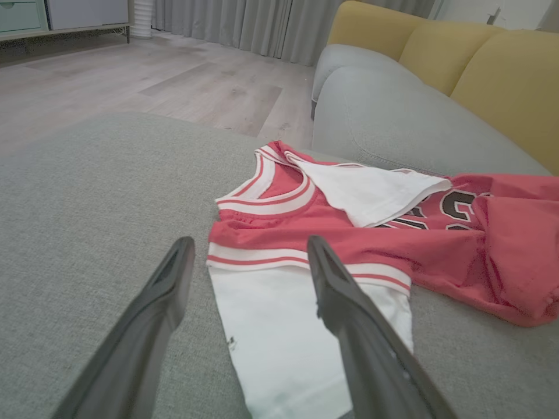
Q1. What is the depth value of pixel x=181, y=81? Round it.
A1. 184 cm from the camera.

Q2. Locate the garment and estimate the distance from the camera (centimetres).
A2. x=400, y=232, 23 cm

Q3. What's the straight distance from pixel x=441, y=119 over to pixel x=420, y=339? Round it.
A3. 77 cm

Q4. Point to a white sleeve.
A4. x=283, y=337

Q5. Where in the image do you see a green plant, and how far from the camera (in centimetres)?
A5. No green plant in view, so I can't say.

